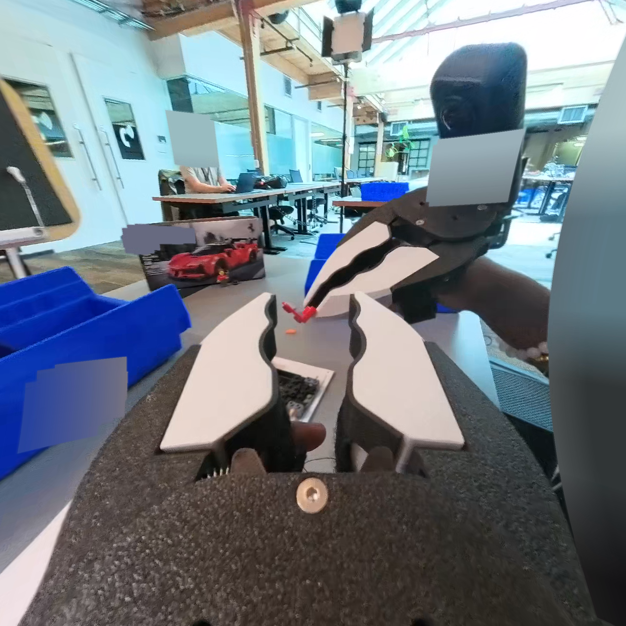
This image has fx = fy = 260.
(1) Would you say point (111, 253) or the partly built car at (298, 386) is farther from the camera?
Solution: point (111, 253)
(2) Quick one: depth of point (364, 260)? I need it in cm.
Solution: 20.0
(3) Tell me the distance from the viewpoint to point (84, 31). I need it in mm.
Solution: 3471
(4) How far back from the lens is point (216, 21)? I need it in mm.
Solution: 3674
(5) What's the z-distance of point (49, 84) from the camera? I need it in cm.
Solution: 328.4
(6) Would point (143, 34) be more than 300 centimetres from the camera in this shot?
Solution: Yes.
